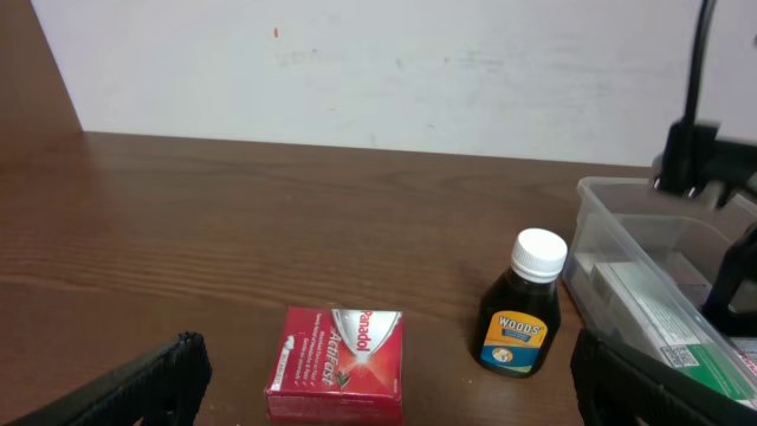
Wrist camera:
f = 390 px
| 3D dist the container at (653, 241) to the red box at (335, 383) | 0.320 metres |
